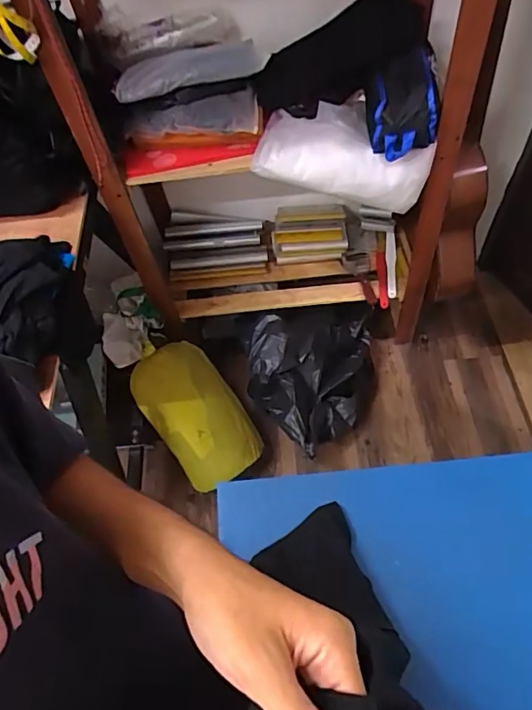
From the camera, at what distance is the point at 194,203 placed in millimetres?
1579

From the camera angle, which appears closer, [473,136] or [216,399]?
[473,136]

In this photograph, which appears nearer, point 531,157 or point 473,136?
point 473,136

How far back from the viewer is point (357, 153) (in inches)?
43.03

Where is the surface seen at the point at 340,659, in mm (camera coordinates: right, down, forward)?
(34, 141, 237)

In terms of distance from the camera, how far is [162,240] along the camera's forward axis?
160.6 cm

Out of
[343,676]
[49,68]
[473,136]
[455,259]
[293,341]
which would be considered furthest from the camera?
[293,341]

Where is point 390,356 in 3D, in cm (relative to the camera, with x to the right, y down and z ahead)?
(42.4, 0.5, 173.2)

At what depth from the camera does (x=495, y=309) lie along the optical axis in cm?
187.5

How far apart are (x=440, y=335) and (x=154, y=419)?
1136 mm

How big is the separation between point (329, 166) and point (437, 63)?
1.169ft

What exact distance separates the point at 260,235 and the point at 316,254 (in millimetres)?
186

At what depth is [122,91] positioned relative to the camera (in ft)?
3.30

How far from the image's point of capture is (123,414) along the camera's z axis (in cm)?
153.3

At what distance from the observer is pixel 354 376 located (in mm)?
1515

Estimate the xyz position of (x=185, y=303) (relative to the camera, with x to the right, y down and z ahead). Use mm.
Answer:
(-252, -161, 1568)

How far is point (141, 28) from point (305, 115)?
0.40 m

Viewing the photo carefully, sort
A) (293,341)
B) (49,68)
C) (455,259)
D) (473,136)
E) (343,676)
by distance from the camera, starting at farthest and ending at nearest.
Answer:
1. (293,341)
2. (455,259)
3. (473,136)
4. (49,68)
5. (343,676)

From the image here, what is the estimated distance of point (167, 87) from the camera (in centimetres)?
100.1

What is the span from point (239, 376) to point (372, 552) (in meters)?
1.17

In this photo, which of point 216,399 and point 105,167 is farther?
point 216,399

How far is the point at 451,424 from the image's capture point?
1616 mm

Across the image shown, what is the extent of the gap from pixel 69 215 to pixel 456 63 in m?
0.88
